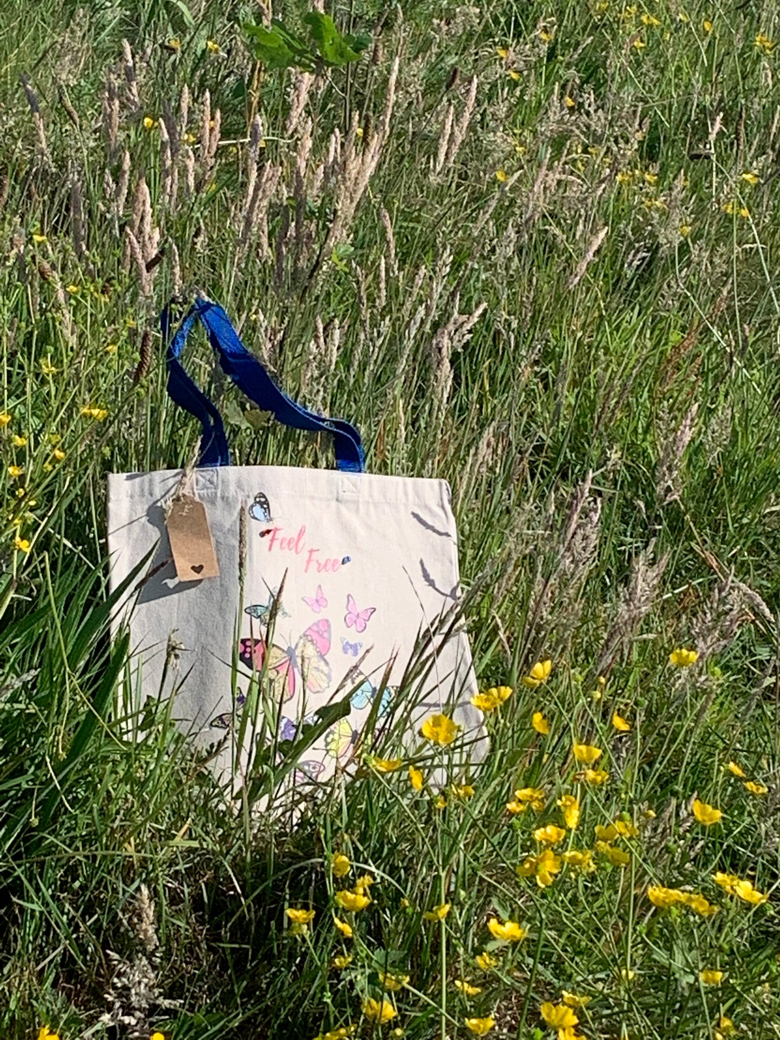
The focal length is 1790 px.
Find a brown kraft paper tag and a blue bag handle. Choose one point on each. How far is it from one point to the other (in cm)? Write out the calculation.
Brown kraft paper tag: pixel (191, 540), depth ≈ 187.3 cm
Blue bag handle: pixel (248, 386), depth ≈ 197.8 cm
Gap across the image ≈ 17.6 cm
Depth gap = 197.8 - 187.3 = 10.5 cm
Total distance = sqrt(gap across the image^2 + depth gap^2) = sqrt(17.6^2 + 10.5^2) = 20.5 cm
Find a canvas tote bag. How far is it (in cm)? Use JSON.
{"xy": [320, 573], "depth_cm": 194.0}
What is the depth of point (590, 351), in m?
2.573
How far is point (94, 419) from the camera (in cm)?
204.6
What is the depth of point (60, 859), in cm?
169.3
